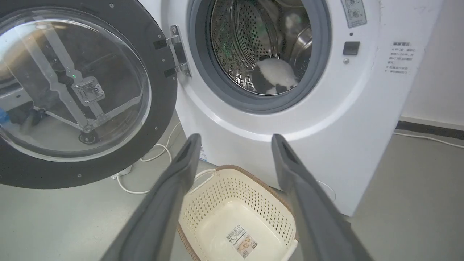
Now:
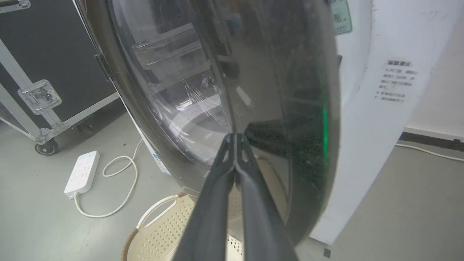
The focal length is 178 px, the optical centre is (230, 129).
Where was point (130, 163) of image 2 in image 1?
[164, 150]
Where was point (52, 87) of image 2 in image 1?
[98, 83]
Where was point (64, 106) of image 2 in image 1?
[106, 100]
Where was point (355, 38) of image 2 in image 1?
[369, 28]
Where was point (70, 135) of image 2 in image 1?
[107, 128]
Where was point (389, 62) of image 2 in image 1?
[394, 43]
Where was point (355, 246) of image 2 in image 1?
[373, 220]
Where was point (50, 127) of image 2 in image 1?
[95, 118]
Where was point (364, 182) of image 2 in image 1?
[379, 146]
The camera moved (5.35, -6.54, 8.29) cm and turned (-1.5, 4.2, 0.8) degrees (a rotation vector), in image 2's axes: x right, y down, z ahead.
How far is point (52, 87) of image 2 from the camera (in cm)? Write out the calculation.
Same point in image 1: (98, 83)
Lens distortion: too large to triangulate
Depth: about 79.5 cm
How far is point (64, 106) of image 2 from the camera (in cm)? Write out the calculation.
Same point in image 1: (106, 100)
Lens distortion: too large to triangulate
Depth: about 85.9 cm
